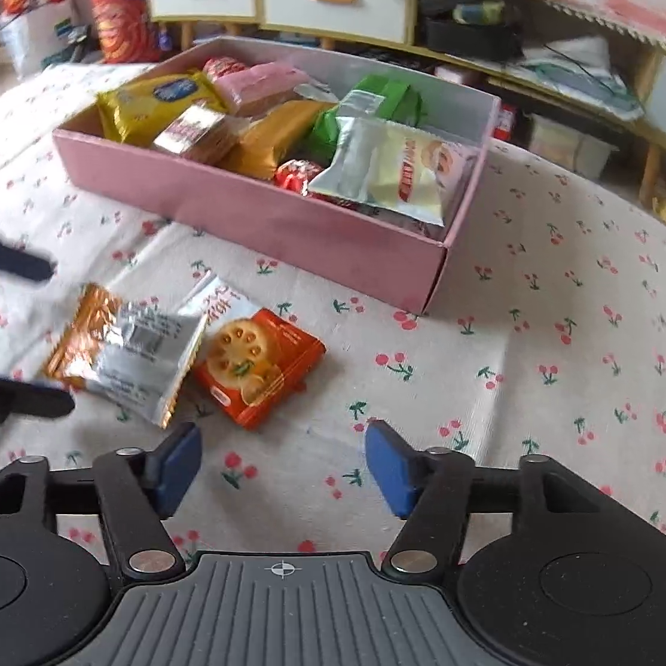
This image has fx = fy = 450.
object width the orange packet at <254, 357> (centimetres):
4.3
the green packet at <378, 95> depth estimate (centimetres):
25.5
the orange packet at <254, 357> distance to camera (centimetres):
18.0
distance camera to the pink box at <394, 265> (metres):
0.192
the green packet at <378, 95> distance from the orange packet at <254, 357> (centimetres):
19.0
